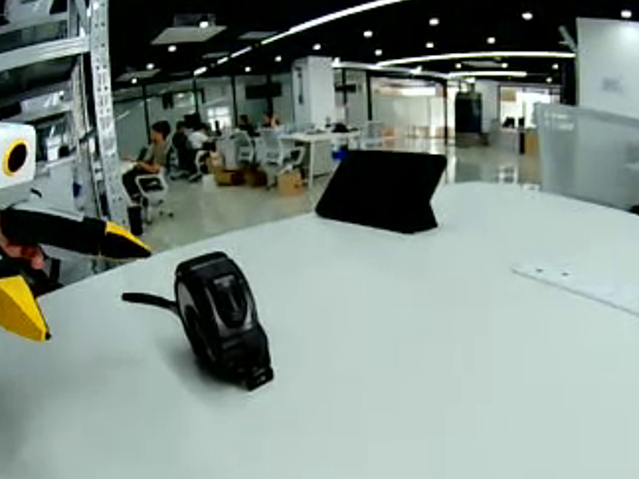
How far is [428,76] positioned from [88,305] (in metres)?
5.469

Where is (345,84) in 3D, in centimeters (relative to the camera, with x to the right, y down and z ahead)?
(32.2, -210.6, 537.9)

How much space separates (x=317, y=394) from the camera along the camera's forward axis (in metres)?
0.260

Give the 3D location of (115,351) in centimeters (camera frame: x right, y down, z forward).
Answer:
(-18.4, 9.3, 33.4)

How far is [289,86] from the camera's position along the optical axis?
5617 millimetres

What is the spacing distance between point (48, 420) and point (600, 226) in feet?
2.524

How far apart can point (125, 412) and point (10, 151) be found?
205 millimetres

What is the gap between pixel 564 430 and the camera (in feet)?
0.653

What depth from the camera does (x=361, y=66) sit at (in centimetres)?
528.0

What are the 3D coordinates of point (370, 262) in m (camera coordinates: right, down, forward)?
(0.059, 0.026, 0.482)

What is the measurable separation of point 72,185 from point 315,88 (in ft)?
15.130

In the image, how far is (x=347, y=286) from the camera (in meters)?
0.424

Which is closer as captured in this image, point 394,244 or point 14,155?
point 14,155

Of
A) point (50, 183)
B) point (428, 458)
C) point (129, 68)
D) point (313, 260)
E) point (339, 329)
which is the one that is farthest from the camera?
point (129, 68)

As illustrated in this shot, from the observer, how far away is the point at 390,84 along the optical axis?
5266mm

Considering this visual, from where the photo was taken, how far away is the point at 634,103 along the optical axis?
9.419ft

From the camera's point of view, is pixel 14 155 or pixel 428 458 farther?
pixel 14 155

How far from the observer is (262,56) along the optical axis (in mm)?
5452

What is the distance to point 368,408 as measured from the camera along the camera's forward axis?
0.243 metres

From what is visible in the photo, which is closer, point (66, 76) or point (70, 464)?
point (70, 464)

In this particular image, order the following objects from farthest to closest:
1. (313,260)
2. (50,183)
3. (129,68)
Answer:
(129,68), (50,183), (313,260)

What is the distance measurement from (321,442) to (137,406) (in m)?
0.138

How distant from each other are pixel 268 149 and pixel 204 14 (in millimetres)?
1898
